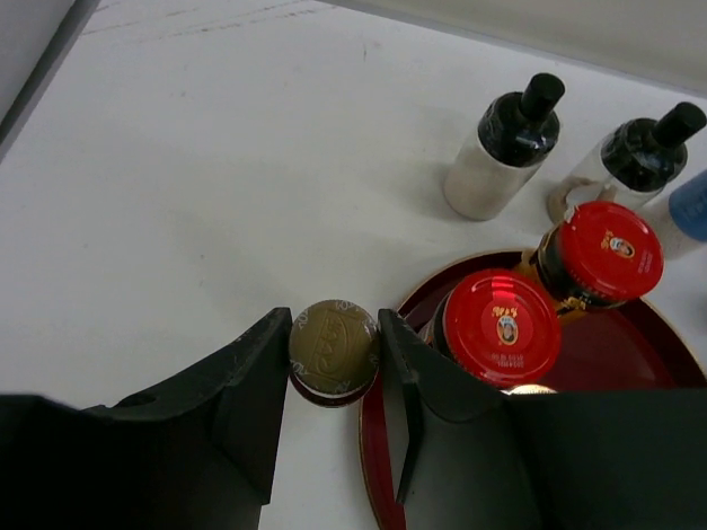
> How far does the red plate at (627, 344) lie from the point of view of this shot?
About 39.3 cm.
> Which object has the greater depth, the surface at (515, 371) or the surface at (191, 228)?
Farther: the surface at (191, 228)
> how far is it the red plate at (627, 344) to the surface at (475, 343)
Roughly 24.3 cm in a straight line.
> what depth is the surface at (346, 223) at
The depth is 40.7 cm.
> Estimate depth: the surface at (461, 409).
Approximately 6.6 cm.
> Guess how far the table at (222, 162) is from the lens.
Roughly 41.5 cm.
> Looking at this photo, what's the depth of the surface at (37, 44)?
It's 47.2 cm away.
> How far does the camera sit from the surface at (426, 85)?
Roughly 48.1 cm.
